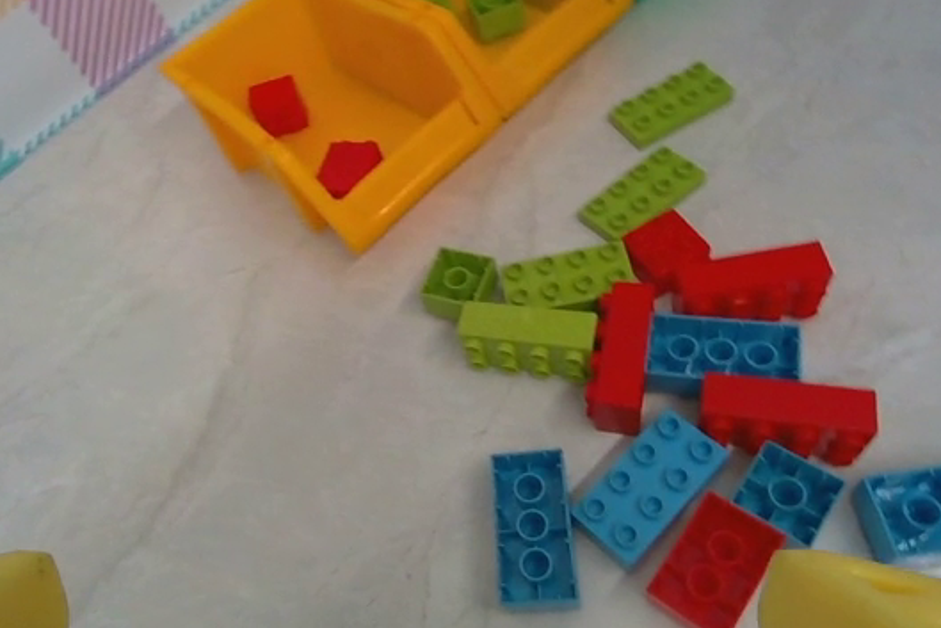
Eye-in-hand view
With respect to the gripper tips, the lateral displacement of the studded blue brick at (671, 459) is 11.0 centimetres to the right.
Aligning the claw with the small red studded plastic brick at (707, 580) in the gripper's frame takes 11.3 centimetres to the right and 13.0 centimetres down.
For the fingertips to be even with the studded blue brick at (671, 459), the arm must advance 16.8 centimetres.
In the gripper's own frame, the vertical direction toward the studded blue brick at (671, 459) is down.
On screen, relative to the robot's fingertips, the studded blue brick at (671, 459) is higher.
